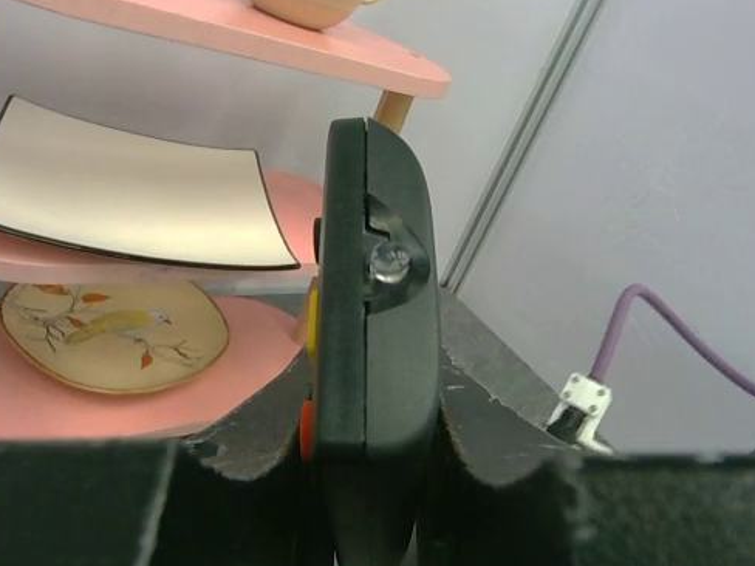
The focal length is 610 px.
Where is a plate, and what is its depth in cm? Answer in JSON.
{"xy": [115, 339], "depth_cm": 56.0}
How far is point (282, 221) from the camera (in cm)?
54.5
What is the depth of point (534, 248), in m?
0.938
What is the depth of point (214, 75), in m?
0.634
